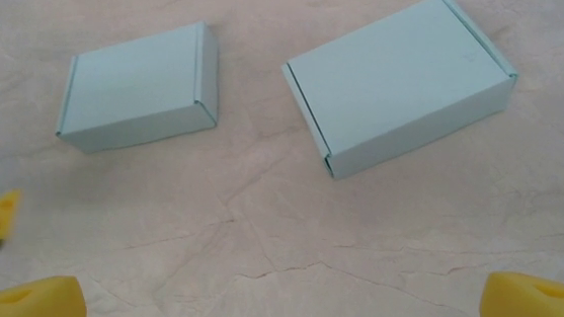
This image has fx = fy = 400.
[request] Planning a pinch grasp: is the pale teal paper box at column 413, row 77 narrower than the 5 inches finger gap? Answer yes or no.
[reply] No
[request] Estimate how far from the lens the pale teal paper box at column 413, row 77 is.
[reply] 12.1 inches
